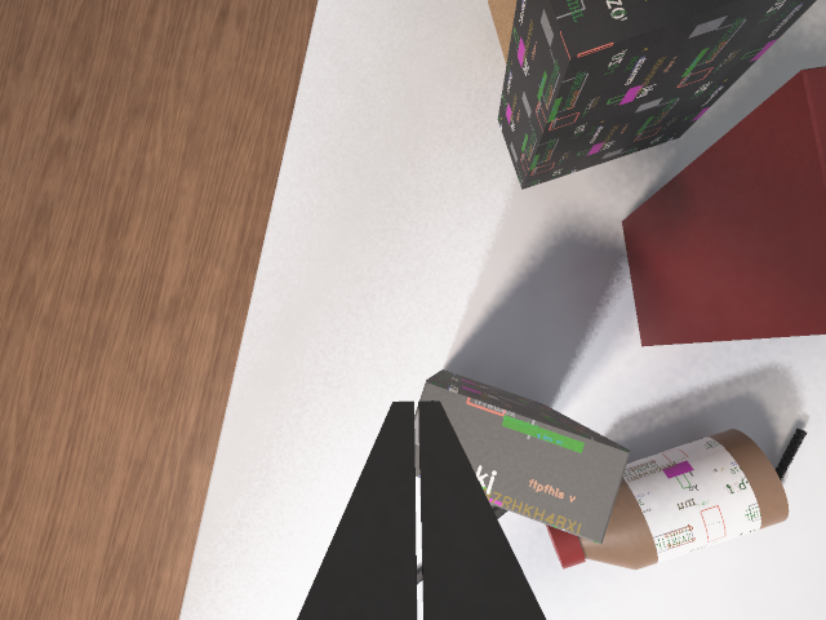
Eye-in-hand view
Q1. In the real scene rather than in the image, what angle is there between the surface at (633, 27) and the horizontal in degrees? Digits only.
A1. 1

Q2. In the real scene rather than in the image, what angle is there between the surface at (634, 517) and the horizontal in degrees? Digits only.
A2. 17

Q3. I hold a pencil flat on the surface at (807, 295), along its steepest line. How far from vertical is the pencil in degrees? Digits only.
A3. 0

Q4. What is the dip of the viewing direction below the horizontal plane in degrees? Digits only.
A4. 83

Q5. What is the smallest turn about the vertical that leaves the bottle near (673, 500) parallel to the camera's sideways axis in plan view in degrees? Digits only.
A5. 20

